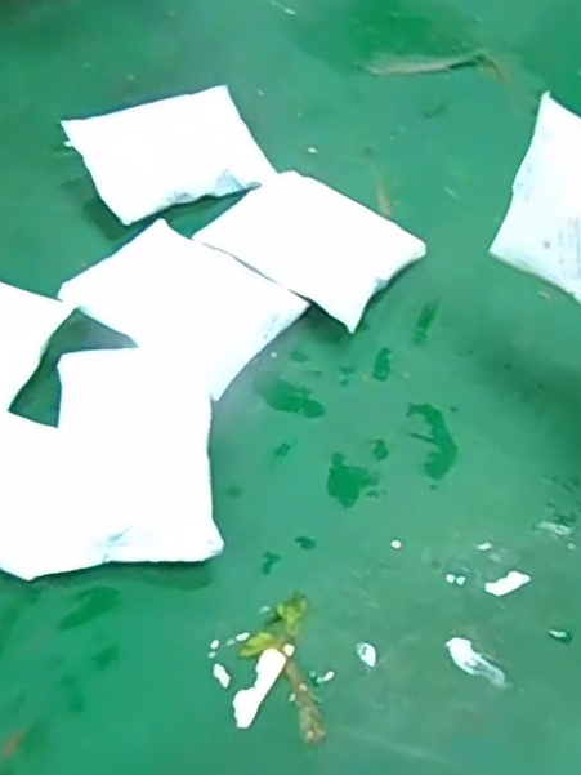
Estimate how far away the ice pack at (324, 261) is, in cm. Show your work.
Endpoints: (195, 236), (425, 253)
Physical size ≈ 19.4 cm
Size in pixels = sqrt((425 - 195)^2 + (253 - 236)^2) = 231 px
Focal length ≈ 890 px
Depth = focal length * physical size / size in pixels = 890 * 19.4 / 231 = 74.7 cm
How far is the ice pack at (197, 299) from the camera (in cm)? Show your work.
Endpoints: (58, 294), (306, 306)
Physical size ≈ 19.6 cm
Size in pixels = sqrt((306 - 58)^2 + (306 - 294)^2) = 248 px
Depth = focal length * physical size / size in pixels = 890 * 19.6 / 248 = 70.3 cm
